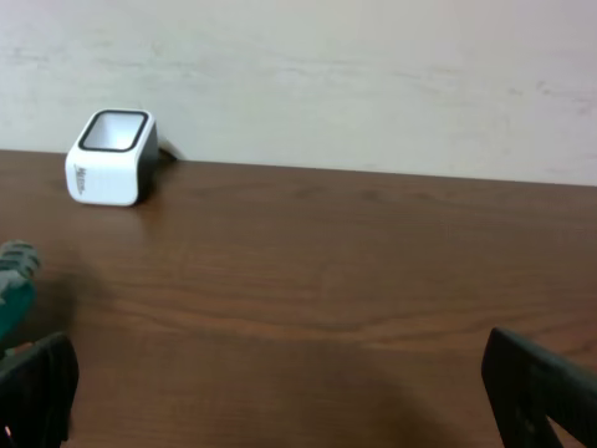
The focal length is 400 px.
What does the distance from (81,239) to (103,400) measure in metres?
0.207

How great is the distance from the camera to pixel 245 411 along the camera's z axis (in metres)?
0.259

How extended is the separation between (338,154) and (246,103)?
149mm

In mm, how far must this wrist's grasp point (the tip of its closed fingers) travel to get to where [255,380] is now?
201

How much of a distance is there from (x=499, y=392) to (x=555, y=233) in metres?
0.465

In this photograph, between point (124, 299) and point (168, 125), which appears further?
point (168, 125)

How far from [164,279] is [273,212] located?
162 millimetres

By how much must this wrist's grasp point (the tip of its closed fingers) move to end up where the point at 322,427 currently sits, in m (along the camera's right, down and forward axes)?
(0.021, 0.093, 0.160)

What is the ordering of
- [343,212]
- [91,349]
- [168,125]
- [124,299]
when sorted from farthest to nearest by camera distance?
[168,125], [343,212], [124,299], [91,349]

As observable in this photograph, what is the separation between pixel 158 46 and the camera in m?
0.518

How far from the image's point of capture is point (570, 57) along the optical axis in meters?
0.517

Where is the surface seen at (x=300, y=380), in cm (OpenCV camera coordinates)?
(0.1, 10.9, 28.3)

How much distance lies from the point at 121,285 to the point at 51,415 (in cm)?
29.2

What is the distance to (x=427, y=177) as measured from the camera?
1.968ft

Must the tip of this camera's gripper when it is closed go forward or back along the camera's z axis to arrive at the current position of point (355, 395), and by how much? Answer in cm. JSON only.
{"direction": "forward", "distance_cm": 18.1}

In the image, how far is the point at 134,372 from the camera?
0.905 feet

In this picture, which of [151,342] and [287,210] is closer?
[151,342]

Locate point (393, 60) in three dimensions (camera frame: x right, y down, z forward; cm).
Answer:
(12.0, -20.9, 52.1)

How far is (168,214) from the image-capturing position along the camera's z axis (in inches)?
18.19

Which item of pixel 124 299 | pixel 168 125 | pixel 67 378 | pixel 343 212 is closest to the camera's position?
pixel 67 378

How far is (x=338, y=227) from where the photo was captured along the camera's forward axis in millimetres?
462

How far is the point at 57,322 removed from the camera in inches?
12.12

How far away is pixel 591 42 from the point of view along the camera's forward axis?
1.671 feet

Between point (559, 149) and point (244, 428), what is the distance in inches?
22.10

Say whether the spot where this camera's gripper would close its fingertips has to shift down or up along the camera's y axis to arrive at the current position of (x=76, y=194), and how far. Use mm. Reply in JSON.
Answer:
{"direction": "up", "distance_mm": 69}

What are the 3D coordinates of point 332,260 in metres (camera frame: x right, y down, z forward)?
(0.033, 0.037, 0.407)
